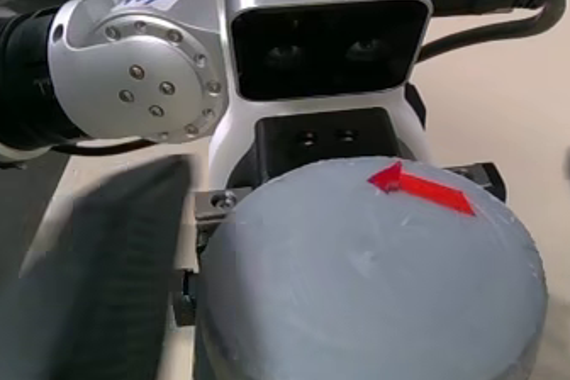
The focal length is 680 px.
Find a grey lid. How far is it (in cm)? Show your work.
Pixel: (372, 319)
Opposite edges: (199, 307), (545, 307)
Span in pixels = 545 − 199 = 346 px
True span ≈ 4.1 cm
Distance from the camera = focal length × true span / span in pixels = 680 × 4.1 / 346 = 8.1 cm
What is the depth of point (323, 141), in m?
0.16
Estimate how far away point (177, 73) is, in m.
0.23
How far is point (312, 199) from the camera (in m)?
0.09
